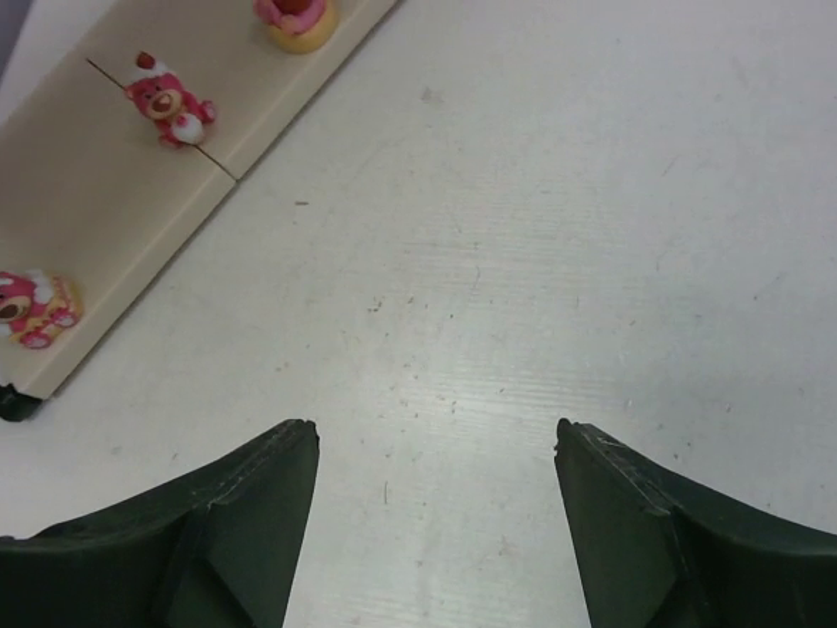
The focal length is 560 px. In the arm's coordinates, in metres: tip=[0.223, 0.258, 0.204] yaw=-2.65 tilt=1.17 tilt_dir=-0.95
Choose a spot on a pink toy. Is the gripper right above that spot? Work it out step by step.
Pink toy: at (158, 93)
Going straight down, the gripper lands at: (523, 460)
Error right in the image ≈ -0.252 m
Error up in the image ≈ 0.265 m
Image right, in the arm's axes = (cos(yaw), sin(yaw)) = (cos(-2.65), sin(-2.65)) = (-0.882, -0.472)
Image up, in the arm's axes = (-sin(yaw), cos(yaw)) = (0.472, -0.882)
Move = error right × image right + error up × image up = -0.252 × (-0.882, -0.472) + 0.265 × (0.472, -0.882) = (0.347, -0.115) m
Target = tip + move = (0.223, 0.258) + (0.347, -0.115) = (0.570, 0.143) m
Length of the move = √(0.347² + (-0.115)²) = 0.366 m
Lined up (within 0.02 m)? 0.366 ≥ 0.02, so no
